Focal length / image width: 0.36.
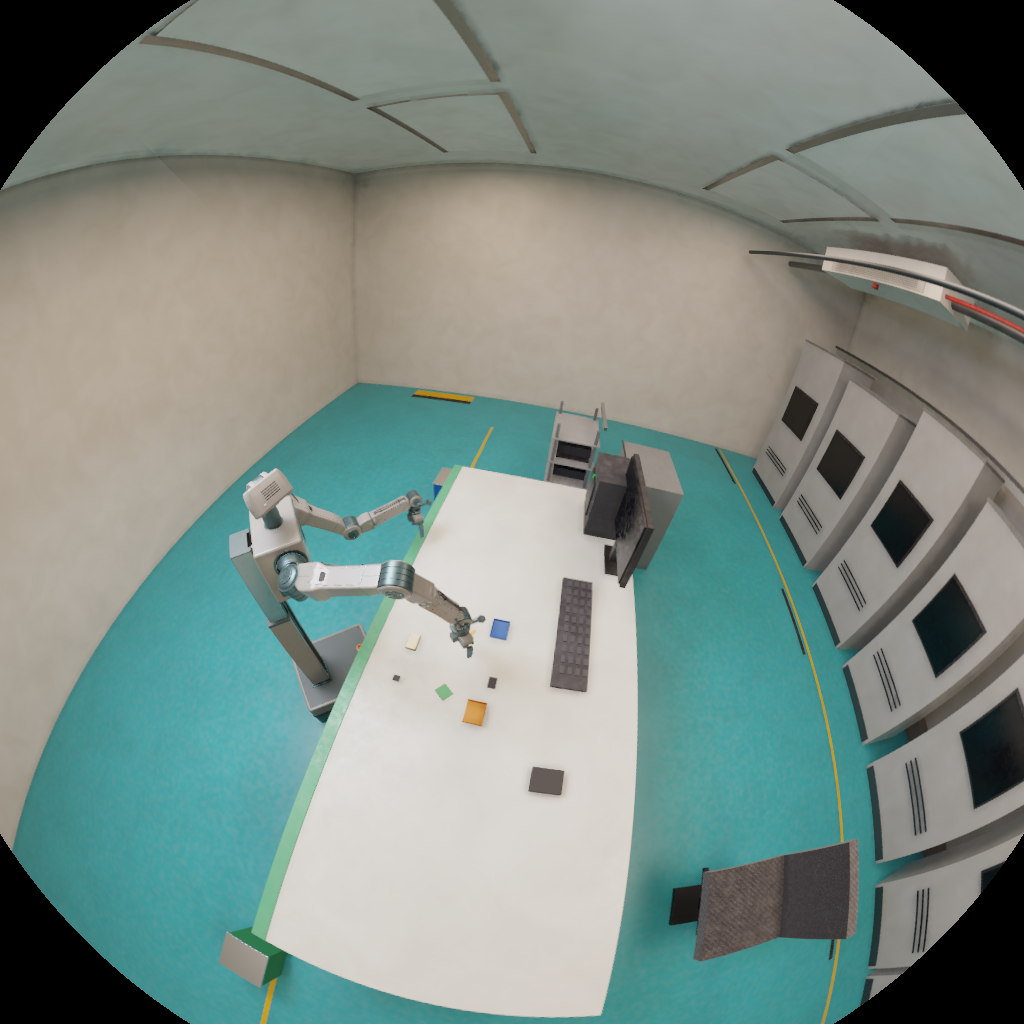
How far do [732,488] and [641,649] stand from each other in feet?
10.13

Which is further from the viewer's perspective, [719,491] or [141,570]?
[719,491]

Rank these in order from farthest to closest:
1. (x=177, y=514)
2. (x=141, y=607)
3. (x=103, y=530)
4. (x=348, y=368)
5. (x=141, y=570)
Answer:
(x=348, y=368)
(x=177, y=514)
(x=141, y=570)
(x=141, y=607)
(x=103, y=530)

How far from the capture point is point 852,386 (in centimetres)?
258.9

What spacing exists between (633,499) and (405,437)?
336.0 centimetres

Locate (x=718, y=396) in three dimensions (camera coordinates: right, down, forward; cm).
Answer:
(314.5, -175.9, 475.0)

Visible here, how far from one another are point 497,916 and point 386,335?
6.34 m

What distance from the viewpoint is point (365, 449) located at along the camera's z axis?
4053 millimetres

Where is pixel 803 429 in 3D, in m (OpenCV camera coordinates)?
(3.715, -1.051, 3.525)

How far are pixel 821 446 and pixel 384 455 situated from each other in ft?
17.05

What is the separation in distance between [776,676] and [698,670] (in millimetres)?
803

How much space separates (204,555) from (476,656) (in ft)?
9.52

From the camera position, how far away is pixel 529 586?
1.83 meters

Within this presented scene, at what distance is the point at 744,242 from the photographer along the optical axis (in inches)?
127.20

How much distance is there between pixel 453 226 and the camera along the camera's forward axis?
3881 mm

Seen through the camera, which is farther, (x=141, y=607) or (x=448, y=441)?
(x=448, y=441)

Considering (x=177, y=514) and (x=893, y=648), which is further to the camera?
(x=177, y=514)

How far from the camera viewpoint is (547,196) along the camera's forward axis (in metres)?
3.46

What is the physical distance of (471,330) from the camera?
15.954 feet

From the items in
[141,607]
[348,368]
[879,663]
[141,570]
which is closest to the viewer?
[879,663]

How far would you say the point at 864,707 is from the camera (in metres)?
1.77

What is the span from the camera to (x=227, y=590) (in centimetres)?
232.2

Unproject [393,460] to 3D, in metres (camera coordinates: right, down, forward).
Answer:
(-1.333, -0.579, 3.928)
